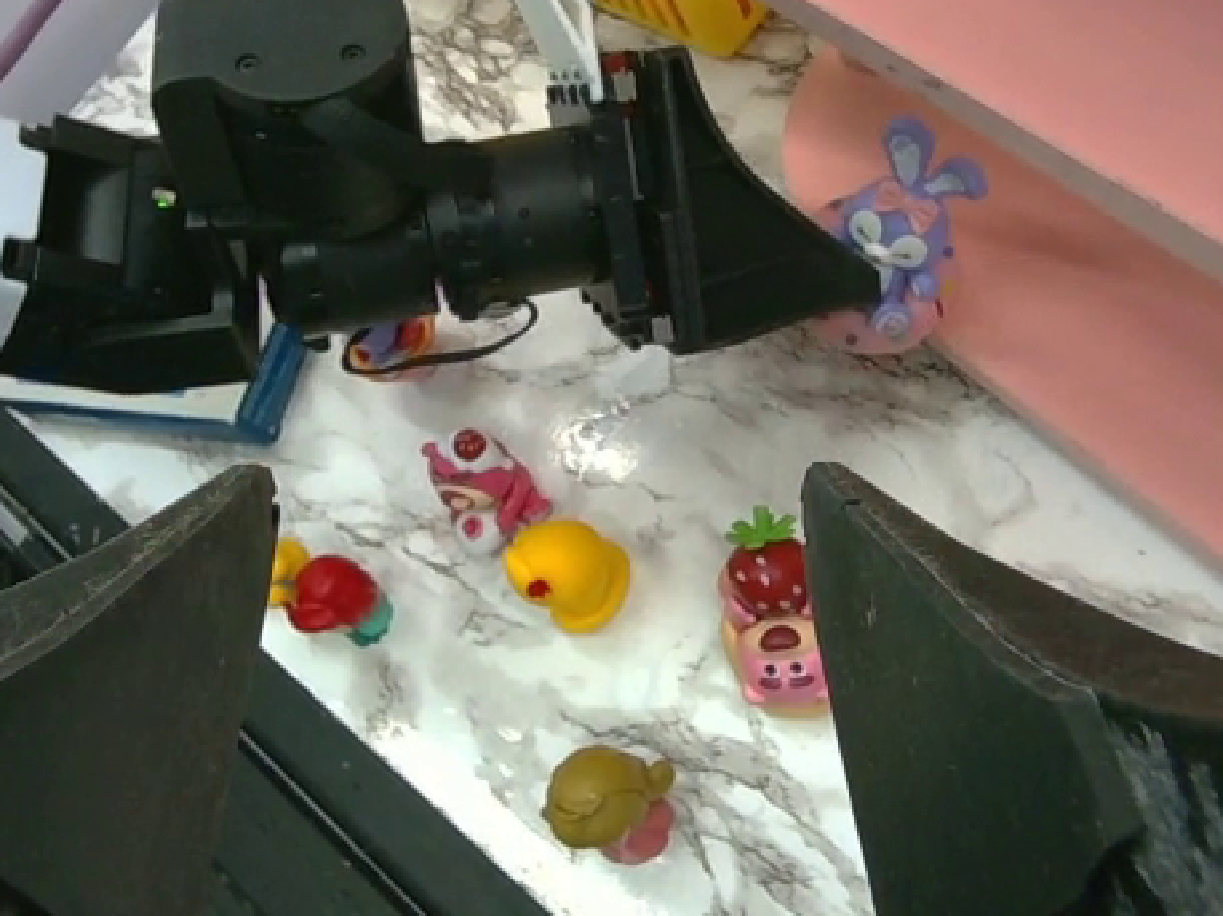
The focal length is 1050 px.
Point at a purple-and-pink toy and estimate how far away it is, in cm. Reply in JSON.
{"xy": [895, 222], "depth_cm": 36.2}
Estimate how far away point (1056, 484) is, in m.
0.392
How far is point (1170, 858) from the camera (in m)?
0.057
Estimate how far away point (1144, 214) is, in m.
0.230
